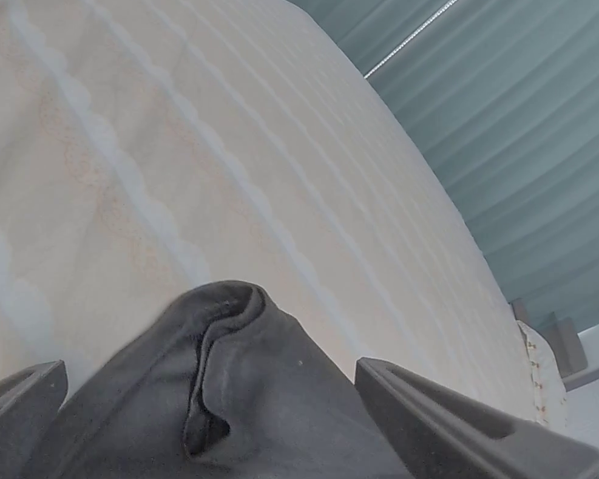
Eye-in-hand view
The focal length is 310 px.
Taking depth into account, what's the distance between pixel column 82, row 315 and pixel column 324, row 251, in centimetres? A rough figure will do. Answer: roughly 19 centimetres
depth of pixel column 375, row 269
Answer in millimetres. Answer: That's 315 millimetres.
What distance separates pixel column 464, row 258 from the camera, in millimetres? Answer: 760 millimetres from the camera.
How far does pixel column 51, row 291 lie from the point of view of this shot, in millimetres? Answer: About 92 millimetres from the camera.
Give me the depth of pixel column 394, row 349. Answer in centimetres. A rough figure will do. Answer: It's roughly 28 centimetres from the lens.
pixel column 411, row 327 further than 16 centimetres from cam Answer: yes
